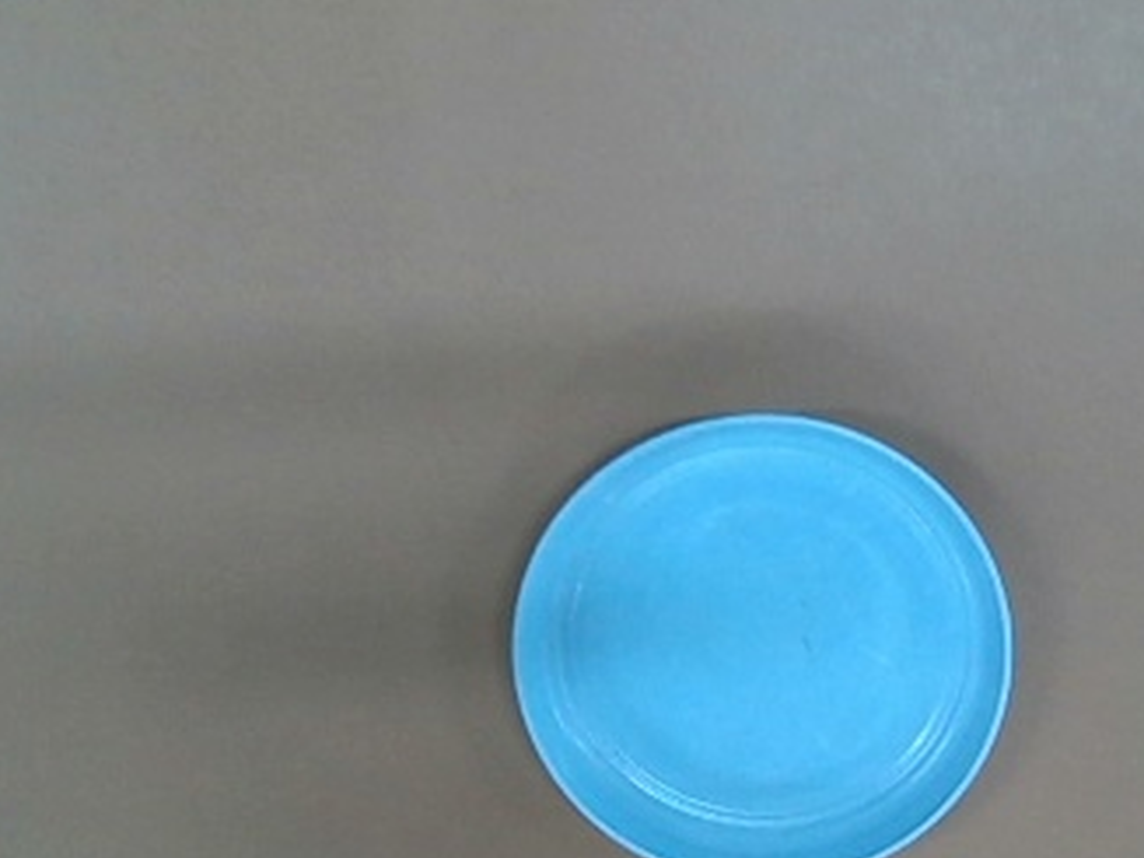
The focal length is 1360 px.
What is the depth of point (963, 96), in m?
0.506
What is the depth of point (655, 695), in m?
0.565
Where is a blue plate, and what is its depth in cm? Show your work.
Position in the image: (764, 653)
Edges: (512, 651), (1012, 651)
Span in pixels = 1012 - 512 = 500 px
Physical span ~ 19.9 cm
Depth = focal length * physical span / span in pixels = 1360 * 19.9 / 500 = 54.1 cm
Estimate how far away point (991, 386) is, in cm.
53.3
